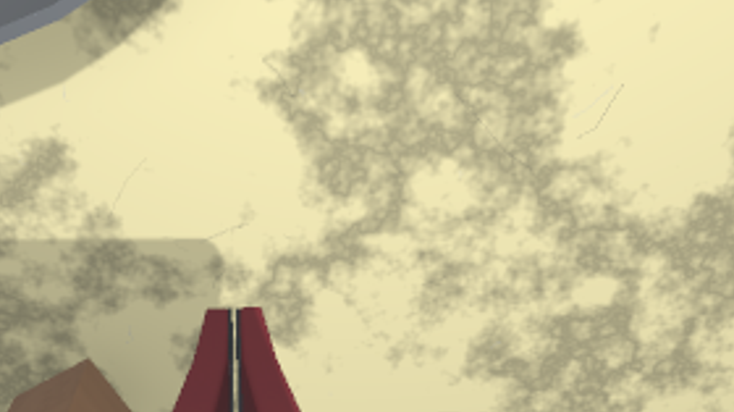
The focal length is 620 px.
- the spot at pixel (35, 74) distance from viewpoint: 14.7 cm.
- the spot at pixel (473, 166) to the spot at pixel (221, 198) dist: 7.0 cm.
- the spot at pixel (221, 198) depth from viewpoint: 17.1 cm.
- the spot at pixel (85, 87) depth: 15.1 cm.
